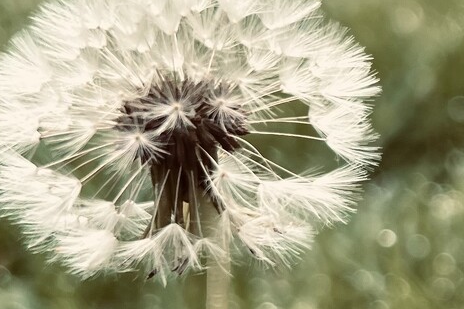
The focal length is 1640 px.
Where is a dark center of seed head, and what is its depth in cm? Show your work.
Pixel: (182, 141)
Edge pixels: (176, 221), (187, 78)
Apparent span = sqrt((187 - 176)^2 + (221 - 78)^2) = 143 px
Physical span ≈ 1.5 cm
Distance from the camera = focal length * physical span / apparent span = 1640 * 1.5 / 143 = 17.2 cm
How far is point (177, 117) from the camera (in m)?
0.174
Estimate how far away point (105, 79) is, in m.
0.188
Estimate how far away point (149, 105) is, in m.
0.178
